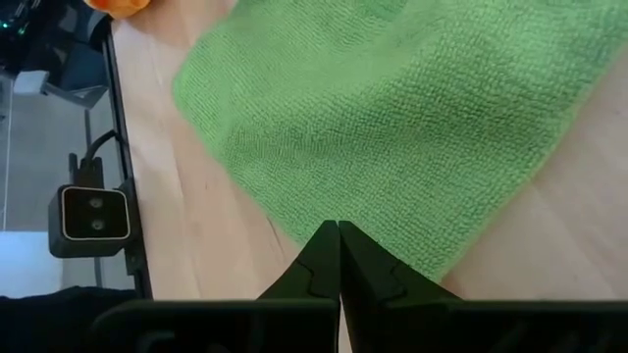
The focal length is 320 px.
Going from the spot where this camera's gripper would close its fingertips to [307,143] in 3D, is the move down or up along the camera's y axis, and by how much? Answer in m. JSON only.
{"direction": "up", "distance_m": 0.036}

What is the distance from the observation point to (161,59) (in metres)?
0.283

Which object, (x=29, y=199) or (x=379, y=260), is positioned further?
(x=29, y=199)

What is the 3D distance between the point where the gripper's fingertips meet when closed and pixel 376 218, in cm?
3.8

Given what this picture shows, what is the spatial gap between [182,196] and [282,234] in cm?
9.8

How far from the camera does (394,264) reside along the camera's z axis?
0.243 feet

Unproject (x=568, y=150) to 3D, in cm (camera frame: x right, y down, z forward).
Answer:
(9.1, -1.0, 11.2)

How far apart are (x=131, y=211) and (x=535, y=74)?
10.72 inches

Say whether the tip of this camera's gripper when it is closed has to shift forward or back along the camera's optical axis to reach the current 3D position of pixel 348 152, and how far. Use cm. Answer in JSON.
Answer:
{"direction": "forward", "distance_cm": 4.1}

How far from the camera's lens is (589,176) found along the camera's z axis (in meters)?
0.107

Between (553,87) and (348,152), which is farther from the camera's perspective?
(348,152)

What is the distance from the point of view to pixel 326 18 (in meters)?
0.181

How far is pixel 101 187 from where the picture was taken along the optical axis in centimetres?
25.6

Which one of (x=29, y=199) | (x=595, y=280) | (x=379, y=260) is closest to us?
(x=379, y=260)

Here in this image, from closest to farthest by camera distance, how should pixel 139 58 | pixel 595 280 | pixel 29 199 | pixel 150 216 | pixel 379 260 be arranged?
pixel 379 260
pixel 595 280
pixel 150 216
pixel 139 58
pixel 29 199

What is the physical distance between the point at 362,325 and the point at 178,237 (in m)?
0.184

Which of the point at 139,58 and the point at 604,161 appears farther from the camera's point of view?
the point at 139,58

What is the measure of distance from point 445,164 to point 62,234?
0.786 feet

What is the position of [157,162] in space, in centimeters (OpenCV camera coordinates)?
(-12.5, -1.3, 25.7)

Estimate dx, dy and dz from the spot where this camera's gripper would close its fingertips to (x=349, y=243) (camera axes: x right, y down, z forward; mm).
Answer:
(0, -1, -23)

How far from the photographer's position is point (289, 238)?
171 millimetres

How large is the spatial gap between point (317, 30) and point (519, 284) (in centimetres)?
15.9

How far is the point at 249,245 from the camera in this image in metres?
0.186

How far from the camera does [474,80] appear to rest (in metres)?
0.118

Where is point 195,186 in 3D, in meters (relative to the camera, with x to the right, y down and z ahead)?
(-0.082, 0.006, 0.223)

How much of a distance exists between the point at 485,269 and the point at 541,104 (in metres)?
0.063

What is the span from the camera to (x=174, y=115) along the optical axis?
0.255 meters
